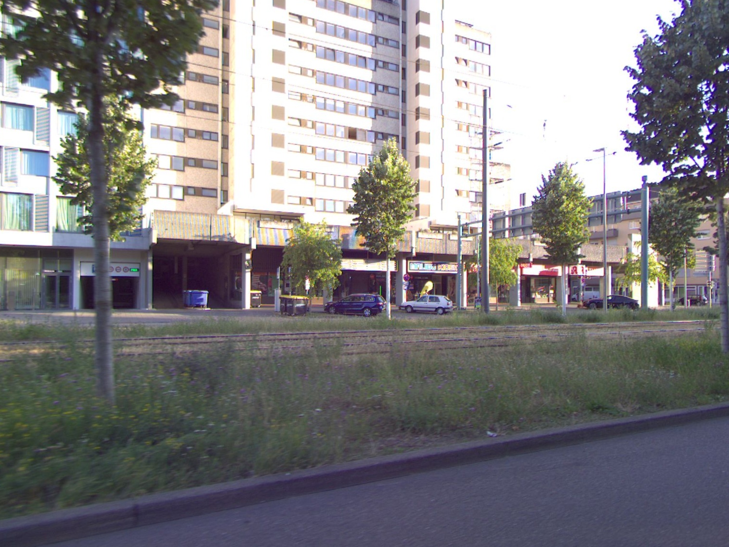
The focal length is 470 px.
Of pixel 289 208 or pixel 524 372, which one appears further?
pixel 289 208

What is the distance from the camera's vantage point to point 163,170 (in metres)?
44.6

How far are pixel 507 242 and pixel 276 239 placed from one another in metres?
19.3

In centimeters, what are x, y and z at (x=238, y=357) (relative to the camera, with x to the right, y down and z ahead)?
(-182, 115, 667)

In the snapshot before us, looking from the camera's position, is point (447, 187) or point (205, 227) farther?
point (447, 187)

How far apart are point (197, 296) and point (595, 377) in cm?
3312

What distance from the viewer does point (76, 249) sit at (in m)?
32.6

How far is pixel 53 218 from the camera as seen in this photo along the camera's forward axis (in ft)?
100

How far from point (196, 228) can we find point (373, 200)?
17.3m

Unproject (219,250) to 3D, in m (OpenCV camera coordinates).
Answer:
(-13.75, -2.03, 43.75)

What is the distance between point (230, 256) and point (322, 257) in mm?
13469

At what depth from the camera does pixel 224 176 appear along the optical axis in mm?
47743

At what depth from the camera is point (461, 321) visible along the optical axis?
721 inches

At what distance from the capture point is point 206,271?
50.5 metres

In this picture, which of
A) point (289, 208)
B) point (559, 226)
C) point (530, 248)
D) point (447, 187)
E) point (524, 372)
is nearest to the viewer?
point (524, 372)

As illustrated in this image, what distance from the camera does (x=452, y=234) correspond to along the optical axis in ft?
148

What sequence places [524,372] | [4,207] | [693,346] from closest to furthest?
[524,372], [693,346], [4,207]

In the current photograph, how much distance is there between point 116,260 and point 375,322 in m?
26.1

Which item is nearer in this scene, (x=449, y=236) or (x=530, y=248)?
(x=449, y=236)

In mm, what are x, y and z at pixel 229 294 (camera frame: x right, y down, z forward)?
(-12106, 1831, 41640)

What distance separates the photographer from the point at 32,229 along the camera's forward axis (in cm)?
2948

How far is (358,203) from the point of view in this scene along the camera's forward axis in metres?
18.2

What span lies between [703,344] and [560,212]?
47.0 feet
